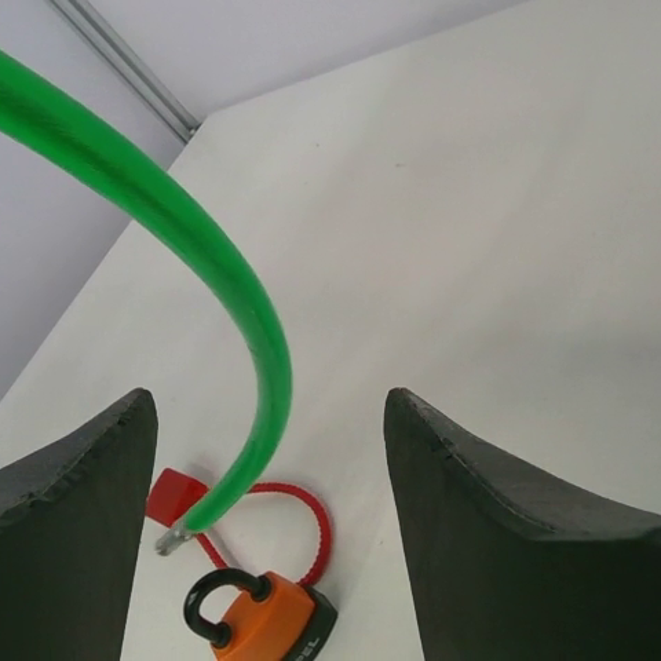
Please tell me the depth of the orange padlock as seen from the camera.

Approx. 25.1cm

